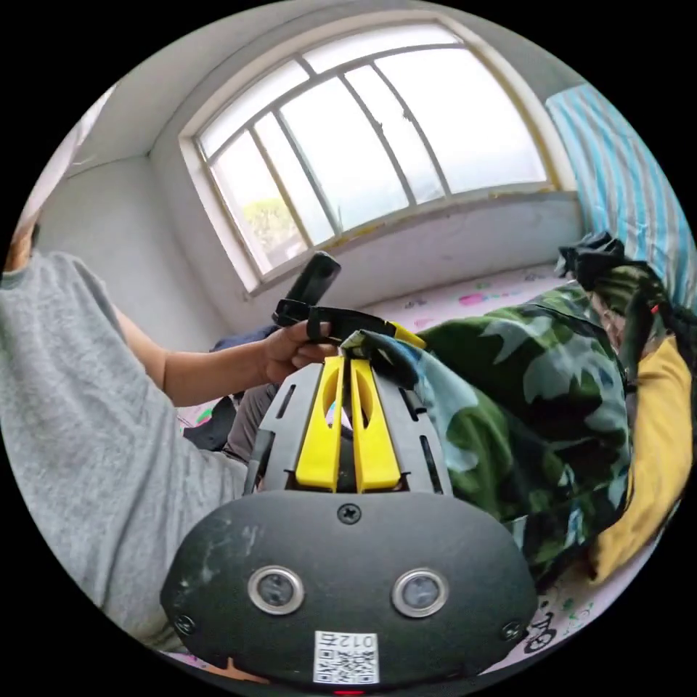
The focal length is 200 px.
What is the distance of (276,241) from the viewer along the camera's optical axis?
1865 mm

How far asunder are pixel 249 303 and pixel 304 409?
2418 mm

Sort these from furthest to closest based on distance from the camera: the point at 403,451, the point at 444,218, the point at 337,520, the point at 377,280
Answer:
the point at 377,280 → the point at 444,218 → the point at 403,451 → the point at 337,520

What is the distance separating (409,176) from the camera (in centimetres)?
121.2

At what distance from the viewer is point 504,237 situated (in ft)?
3.555

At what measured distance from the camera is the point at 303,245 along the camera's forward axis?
1.824 m

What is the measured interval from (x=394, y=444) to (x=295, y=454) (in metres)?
0.035

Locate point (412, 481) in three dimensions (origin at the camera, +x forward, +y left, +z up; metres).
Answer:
(0.056, -0.021, -0.040)

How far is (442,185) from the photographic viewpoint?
3.832 feet

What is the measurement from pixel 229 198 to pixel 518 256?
2.748 meters

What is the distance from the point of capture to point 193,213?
1476 mm

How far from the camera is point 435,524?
39 mm

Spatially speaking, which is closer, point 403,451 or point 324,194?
point 403,451

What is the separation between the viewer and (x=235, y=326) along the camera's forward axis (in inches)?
97.31

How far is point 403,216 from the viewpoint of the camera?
55.59 inches

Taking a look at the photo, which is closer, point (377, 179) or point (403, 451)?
point (403, 451)

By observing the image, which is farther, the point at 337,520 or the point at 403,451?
the point at 403,451

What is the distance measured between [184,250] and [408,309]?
2608 millimetres

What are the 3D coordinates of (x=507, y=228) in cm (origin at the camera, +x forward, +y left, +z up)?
(102.9, -117.0, 91.2)

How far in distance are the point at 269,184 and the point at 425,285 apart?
5.642ft

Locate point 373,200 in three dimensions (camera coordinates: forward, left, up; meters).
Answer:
(1.418, -0.227, 1.291)

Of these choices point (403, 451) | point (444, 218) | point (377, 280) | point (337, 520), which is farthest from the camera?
point (377, 280)

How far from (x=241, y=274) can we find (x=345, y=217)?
1.221m
